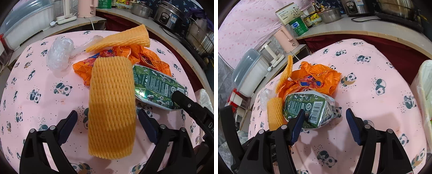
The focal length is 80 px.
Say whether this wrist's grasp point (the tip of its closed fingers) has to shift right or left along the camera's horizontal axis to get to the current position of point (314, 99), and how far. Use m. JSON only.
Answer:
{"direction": "left", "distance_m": 0.019}

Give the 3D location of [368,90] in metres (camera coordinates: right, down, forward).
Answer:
(0.080, 0.001, 0.141)

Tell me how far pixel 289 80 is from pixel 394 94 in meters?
0.244

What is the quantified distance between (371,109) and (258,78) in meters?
0.777

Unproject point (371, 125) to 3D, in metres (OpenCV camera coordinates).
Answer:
(0.072, 0.056, 0.109)

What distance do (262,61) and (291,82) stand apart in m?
0.561

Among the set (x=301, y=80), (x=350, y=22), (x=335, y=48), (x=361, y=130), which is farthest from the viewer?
(x=350, y=22)

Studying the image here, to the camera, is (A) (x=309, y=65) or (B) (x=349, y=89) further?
(A) (x=309, y=65)

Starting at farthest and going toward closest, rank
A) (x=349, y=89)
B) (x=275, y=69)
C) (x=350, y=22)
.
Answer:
(x=275, y=69) → (x=350, y=22) → (x=349, y=89)

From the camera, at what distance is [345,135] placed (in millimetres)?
118

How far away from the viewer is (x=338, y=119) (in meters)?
0.141

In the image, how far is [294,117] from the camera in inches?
5.43

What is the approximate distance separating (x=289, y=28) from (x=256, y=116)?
0.796m

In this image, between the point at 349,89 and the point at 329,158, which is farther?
the point at 349,89

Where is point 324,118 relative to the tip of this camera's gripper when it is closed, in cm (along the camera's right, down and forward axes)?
(-0.3, 0.1, -2.5)

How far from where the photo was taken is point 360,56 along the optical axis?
0.191m

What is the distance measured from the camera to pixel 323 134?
13.5 cm

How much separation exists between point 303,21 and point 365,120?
0.883 m

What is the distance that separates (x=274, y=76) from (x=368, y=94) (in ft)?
1.930

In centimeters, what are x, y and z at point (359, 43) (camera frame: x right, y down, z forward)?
(11.1, -15.1, 22.6)

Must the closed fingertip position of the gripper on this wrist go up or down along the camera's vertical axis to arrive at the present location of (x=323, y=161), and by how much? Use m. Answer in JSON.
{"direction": "down", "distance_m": 0.086}

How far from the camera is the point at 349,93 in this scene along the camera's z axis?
158 mm

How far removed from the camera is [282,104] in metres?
0.172

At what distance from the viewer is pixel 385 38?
17.8 cm

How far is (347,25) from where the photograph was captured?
321mm

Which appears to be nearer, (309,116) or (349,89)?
(309,116)

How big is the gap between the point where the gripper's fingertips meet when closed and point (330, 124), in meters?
0.029
